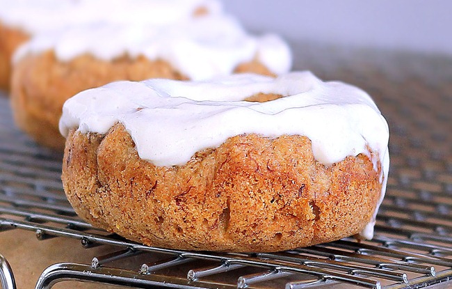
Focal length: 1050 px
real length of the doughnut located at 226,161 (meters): 0.080
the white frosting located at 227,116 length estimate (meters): 0.082
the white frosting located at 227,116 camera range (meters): 0.254
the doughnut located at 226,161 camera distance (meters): 0.254
